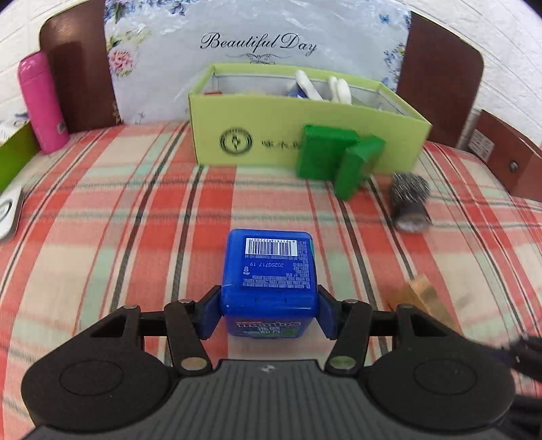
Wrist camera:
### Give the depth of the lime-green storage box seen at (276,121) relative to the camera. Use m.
0.242

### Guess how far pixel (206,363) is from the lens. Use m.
0.061

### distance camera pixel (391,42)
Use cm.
28.8

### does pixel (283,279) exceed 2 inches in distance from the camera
yes

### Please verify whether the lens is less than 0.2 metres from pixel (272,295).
yes

